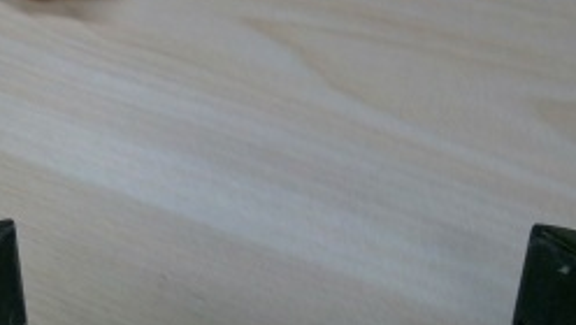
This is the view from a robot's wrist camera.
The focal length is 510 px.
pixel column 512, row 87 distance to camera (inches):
6.3
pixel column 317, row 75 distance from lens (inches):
6.3
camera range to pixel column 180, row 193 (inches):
5.4
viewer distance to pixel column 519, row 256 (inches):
5.2
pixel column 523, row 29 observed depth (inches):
6.8
